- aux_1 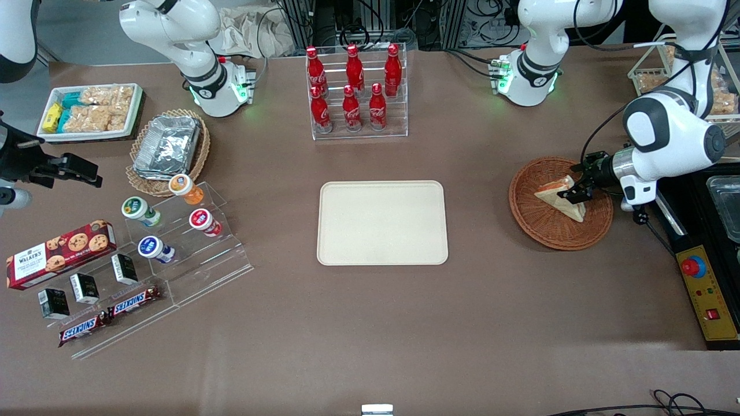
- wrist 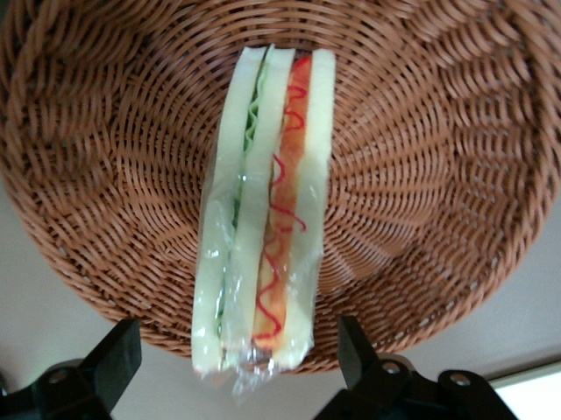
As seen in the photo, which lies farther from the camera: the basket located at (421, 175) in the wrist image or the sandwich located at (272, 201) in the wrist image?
basket

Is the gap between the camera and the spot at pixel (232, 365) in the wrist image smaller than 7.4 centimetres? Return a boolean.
False

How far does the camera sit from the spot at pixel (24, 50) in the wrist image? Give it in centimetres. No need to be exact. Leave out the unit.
14

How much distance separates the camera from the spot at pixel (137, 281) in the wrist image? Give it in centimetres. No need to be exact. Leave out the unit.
24

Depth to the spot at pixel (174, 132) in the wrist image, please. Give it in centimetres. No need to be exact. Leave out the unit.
20

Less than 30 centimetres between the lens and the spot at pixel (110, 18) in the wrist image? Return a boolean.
True

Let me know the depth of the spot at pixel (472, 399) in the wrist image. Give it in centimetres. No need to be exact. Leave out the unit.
9

